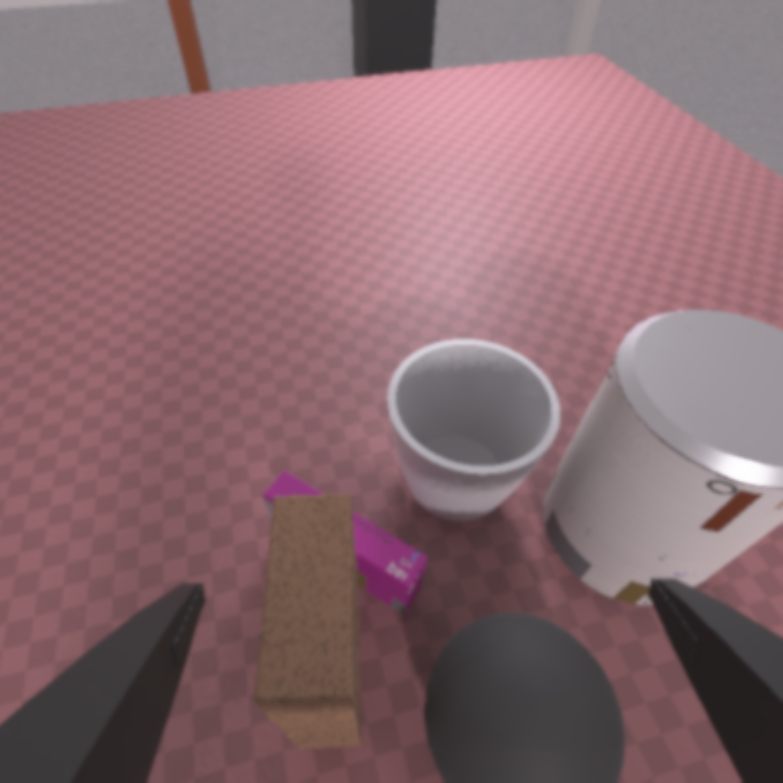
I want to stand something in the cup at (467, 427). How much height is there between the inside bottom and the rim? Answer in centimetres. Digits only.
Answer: 5.9
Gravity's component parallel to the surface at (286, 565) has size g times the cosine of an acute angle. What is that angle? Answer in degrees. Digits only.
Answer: 90
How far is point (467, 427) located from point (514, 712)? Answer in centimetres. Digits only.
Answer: 14.8
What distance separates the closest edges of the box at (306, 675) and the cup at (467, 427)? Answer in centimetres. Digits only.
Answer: 4.3
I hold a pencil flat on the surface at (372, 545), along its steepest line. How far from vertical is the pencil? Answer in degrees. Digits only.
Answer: 89
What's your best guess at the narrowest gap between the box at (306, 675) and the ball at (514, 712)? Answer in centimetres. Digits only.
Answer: 2.2
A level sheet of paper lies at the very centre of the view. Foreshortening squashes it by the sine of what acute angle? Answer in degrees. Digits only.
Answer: 50
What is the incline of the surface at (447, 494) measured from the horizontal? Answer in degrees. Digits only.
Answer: 80
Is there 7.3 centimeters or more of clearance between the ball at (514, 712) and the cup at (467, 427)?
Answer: no
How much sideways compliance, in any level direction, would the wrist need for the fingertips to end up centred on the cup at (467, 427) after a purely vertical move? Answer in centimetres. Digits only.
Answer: 10.1
